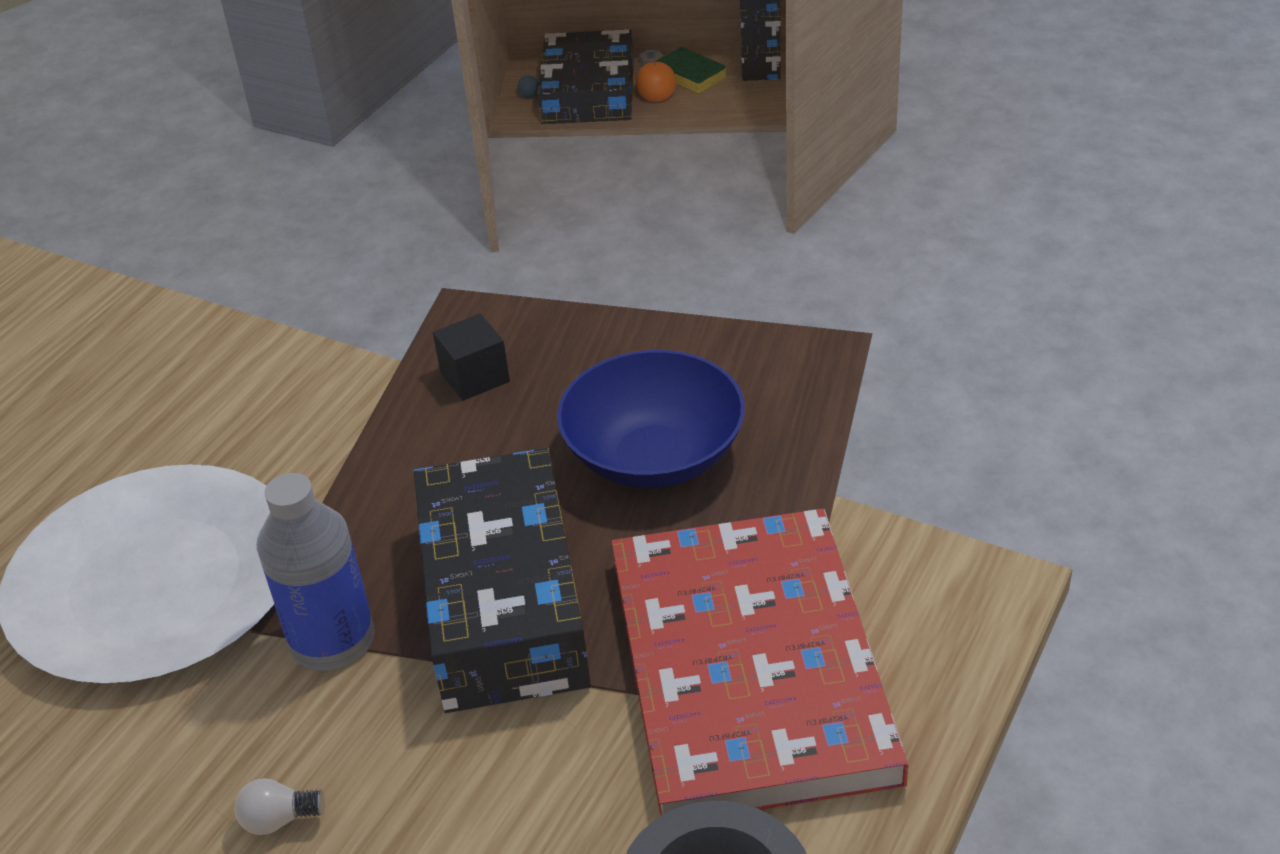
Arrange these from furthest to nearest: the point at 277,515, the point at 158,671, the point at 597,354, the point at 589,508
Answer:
1. the point at 597,354
2. the point at 589,508
3. the point at 158,671
4. the point at 277,515

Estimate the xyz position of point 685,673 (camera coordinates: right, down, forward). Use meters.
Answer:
(0.030, 0.163, 1.050)

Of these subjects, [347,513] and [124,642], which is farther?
[347,513]

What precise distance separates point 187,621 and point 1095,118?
203.6 centimetres

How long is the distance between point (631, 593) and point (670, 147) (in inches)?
68.38

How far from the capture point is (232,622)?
112.4 cm

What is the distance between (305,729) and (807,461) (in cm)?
42.6

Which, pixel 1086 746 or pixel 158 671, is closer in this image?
pixel 158 671

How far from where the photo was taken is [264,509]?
120.6cm

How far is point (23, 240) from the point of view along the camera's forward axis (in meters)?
2.65

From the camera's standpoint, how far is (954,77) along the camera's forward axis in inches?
112.13

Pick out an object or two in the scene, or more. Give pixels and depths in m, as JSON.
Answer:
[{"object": "cube", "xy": [471, 356], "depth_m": 1.284}, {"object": "book", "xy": [754, 666], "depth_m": 1.051}]

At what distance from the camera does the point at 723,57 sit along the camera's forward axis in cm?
292.7

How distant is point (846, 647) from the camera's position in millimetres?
1058

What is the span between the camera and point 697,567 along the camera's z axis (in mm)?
1120

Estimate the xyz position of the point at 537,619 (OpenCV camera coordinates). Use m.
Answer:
(-0.067, 0.126, 1.045)

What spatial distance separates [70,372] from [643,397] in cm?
50.4

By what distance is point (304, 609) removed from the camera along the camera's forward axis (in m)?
1.06
